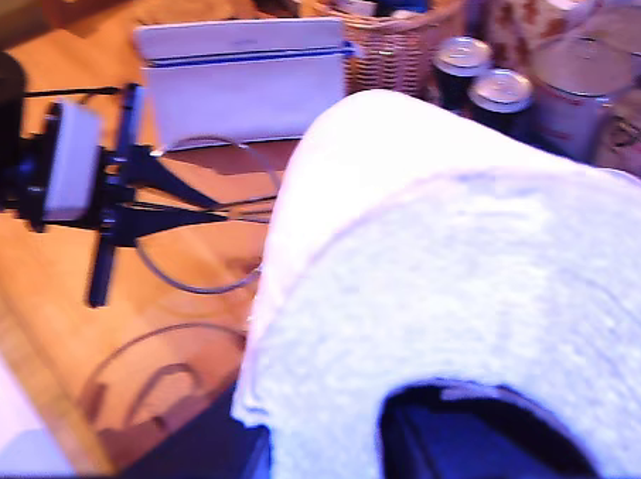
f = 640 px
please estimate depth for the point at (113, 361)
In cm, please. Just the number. 58
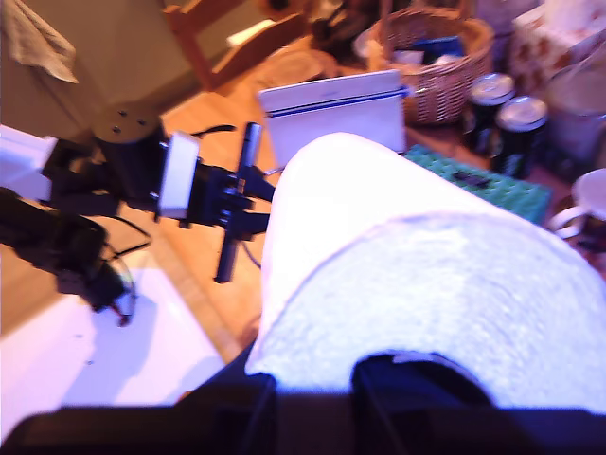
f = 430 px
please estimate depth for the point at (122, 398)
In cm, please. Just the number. 57
